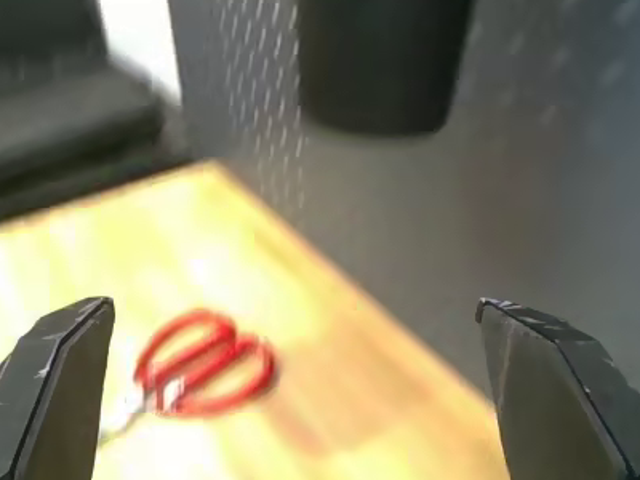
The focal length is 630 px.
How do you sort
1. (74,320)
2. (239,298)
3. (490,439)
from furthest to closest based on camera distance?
(239,298) > (490,439) > (74,320)

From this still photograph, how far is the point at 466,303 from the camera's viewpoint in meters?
0.366

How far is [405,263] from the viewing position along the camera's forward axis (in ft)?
1.339

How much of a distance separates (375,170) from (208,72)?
0.846ft

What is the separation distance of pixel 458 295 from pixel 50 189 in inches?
26.50

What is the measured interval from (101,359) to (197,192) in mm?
523

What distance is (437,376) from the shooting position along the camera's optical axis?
40.4 cm

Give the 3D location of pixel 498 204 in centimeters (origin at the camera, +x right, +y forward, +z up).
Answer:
(8.7, 32.5, 1.7)

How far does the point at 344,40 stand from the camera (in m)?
0.224

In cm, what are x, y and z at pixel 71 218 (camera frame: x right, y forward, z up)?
(-23.8, 58.7, 2.1)

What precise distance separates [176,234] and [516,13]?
1.170 ft

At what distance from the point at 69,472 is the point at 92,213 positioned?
1.759ft

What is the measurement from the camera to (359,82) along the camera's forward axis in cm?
22.9

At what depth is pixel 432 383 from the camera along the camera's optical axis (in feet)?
1.312

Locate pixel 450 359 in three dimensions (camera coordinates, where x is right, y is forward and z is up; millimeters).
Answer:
(79, 393, -73)

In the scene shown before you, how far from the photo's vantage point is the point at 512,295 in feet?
1.092

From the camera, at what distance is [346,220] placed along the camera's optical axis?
45.3 cm

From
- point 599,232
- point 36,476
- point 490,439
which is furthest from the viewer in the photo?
point 490,439

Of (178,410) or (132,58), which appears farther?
(132,58)

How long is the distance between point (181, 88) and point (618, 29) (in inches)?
19.69

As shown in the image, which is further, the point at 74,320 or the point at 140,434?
the point at 140,434

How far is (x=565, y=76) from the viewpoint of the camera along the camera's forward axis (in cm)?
27.4

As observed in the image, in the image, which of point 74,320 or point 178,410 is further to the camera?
point 178,410
